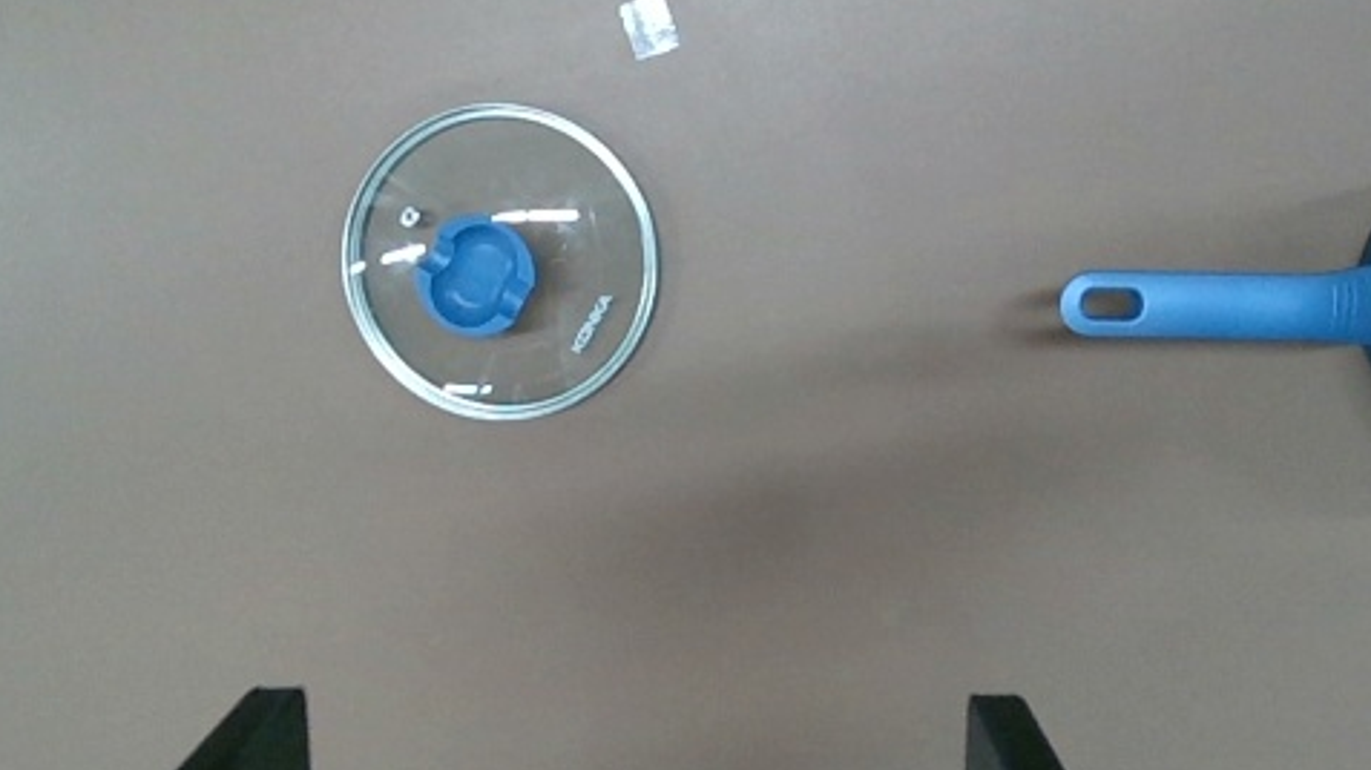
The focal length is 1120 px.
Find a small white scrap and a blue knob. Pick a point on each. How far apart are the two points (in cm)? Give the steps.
Small white scrap: at (651, 24), depth ~ 58.3 cm
Blue knob: at (478, 280), depth ~ 55.9 cm
Offset in the image plane ~ 15.9 cm
Depth offset = 58.3 - 55.9 = 2.4 cm
Straight-line distance = sqrt(offset in the image plane**2 + depth offset**2) = sqrt(15.9**2 + 2.4**2) = 16.1 cm
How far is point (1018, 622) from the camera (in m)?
0.617
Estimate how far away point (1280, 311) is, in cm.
49.7
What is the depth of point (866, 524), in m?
0.614
